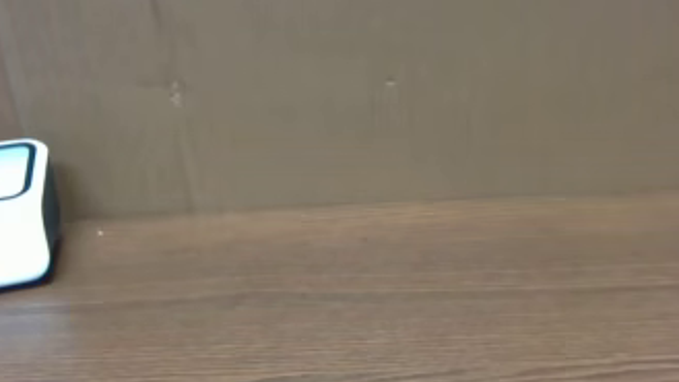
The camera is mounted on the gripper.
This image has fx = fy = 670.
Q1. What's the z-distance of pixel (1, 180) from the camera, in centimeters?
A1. 55.1 centimeters

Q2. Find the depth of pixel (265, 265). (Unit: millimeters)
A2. 542 millimeters

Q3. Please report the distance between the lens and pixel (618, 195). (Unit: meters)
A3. 0.619 meters

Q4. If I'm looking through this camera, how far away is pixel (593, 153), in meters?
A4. 0.615 meters

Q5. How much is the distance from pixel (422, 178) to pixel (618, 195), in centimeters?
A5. 18.4 centimeters

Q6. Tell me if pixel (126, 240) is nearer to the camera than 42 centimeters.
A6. no

